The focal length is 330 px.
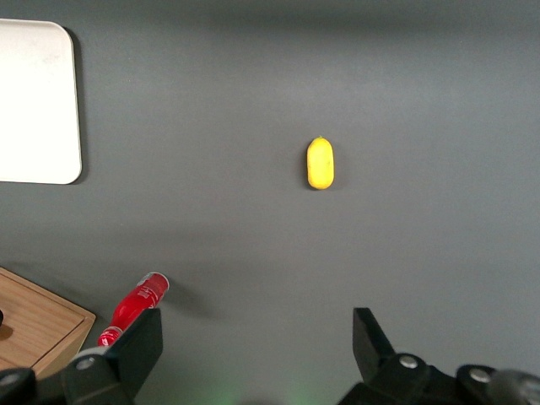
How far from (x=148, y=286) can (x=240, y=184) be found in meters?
0.244

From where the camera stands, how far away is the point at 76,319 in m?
0.602

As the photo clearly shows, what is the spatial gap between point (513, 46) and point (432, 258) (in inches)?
15.51

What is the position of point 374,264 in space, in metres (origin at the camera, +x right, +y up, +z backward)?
(0.193, -0.119, -0.625)

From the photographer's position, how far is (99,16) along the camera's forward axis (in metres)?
0.530

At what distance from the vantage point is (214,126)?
568 mm

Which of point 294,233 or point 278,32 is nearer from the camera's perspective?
point 278,32

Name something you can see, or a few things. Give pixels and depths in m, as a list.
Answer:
- bottle (136, 302): 0.524 m
- tray (38, 100): 0.555 m

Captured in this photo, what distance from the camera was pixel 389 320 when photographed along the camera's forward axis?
65.1 cm

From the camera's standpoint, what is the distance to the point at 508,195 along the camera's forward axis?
599 mm

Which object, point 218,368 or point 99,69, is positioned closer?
point 99,69

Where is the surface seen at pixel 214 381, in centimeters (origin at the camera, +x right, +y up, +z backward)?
(-12.4, -37.6, -67.8)

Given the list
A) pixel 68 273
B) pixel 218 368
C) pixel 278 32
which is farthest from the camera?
pixel 218 368

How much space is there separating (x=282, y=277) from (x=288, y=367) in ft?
0.667

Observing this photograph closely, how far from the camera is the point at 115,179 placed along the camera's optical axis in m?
0.586

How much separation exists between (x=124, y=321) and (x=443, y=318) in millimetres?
594

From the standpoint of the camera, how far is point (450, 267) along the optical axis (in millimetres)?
628

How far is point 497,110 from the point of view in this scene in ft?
1.861
